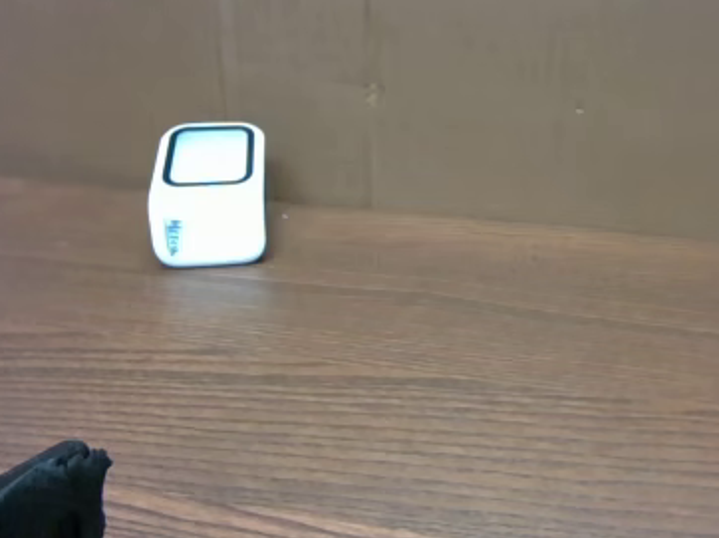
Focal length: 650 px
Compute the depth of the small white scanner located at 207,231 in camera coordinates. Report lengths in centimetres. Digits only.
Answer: 51.5
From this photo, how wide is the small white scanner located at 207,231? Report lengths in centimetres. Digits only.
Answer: 8.8
